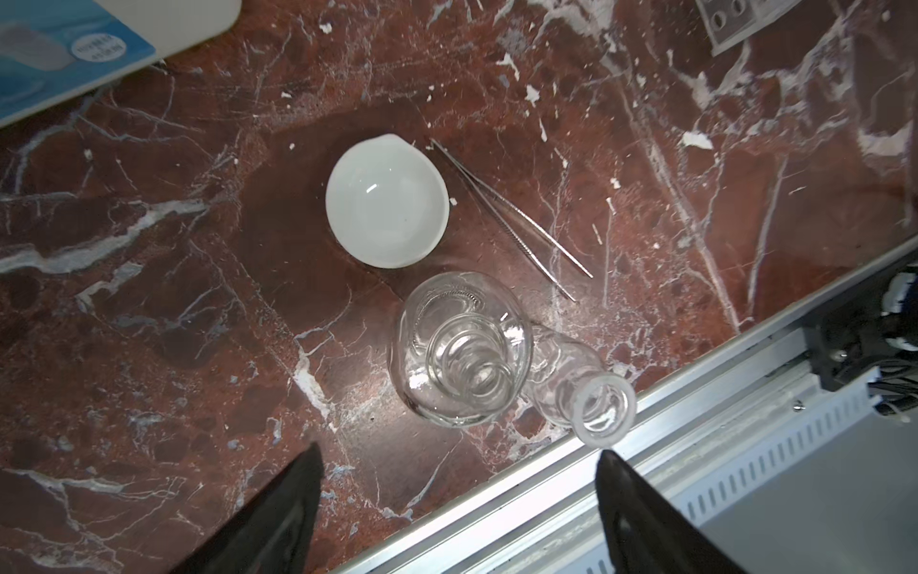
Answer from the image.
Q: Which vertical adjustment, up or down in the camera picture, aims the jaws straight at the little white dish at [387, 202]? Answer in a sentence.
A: To point right at the little white dish at [387, 202], the image-frame shift for the gripper is up.
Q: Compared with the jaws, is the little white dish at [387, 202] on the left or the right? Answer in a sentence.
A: Aligning the TCP with the little white dish at [387, 202] requires a shift to the left.
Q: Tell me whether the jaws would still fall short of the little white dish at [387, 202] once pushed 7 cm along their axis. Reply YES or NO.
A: YES
